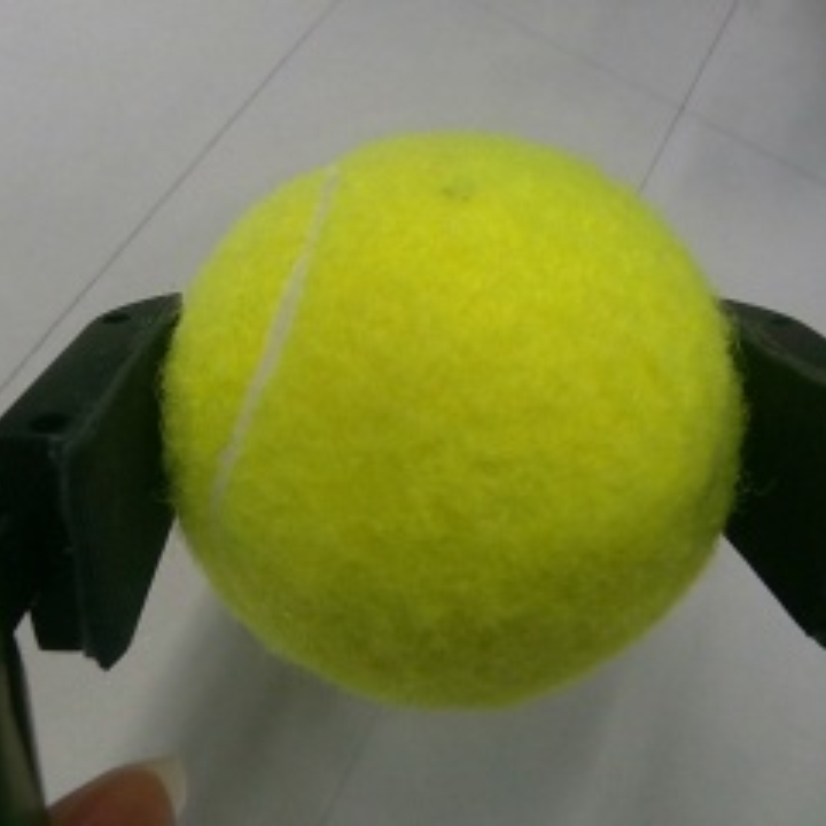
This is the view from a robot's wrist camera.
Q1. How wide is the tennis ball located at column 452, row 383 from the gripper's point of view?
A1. roughly 0.069 m

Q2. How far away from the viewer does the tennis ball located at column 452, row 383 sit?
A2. Looks like 0.075 m.

